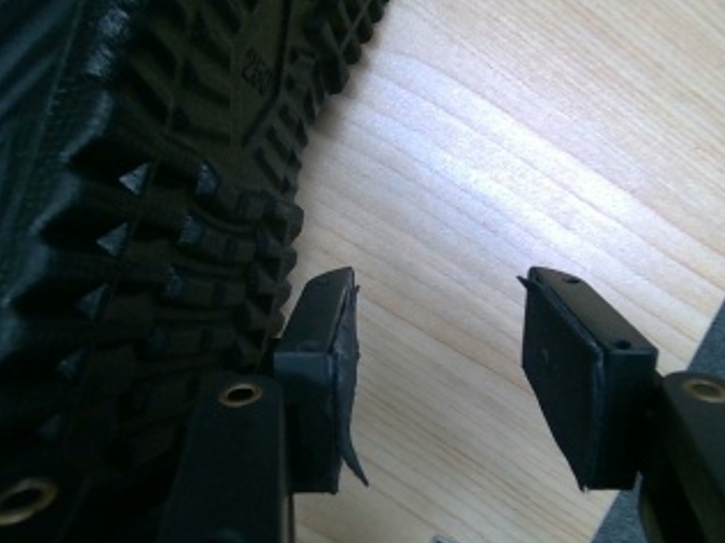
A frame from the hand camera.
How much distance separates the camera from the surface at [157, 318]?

roughly 0.092 m

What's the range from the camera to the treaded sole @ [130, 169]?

roughly 0.075 m

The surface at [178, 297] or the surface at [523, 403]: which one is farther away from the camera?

the surface at [523, 403]

